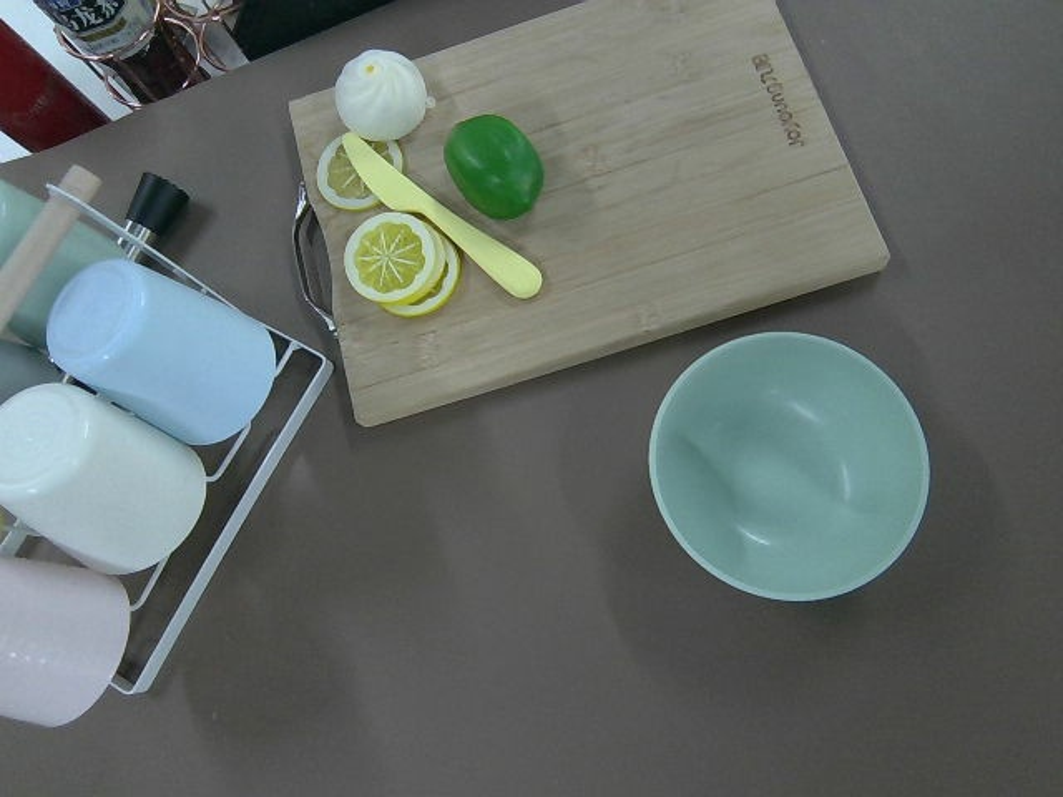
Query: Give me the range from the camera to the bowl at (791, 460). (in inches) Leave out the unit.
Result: 17.1
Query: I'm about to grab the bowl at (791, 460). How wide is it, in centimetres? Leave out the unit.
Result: 13.3
